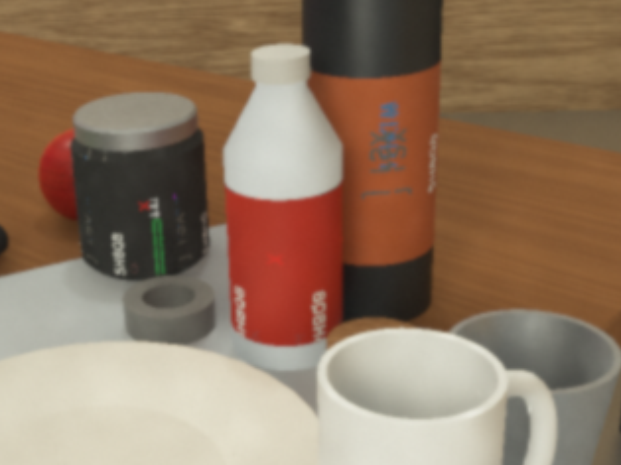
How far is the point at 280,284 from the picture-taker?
60.7 cm

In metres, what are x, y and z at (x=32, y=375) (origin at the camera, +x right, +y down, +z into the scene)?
(-0.150, 0.078, 0.598)

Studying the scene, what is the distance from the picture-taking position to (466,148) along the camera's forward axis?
947 millimetres

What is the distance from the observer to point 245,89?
1.114 metres

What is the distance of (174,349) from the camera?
0.618 metres

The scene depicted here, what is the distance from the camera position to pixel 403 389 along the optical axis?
458 mm

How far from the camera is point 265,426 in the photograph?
0.558 metres

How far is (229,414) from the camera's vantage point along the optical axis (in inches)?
22.47

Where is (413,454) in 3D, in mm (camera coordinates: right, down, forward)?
(34, 76, 395)

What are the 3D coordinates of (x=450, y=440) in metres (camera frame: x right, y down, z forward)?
(0.046, 0.071, 0.394)

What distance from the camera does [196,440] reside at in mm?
559

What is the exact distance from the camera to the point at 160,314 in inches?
25.53

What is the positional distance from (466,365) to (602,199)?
435 millimetres
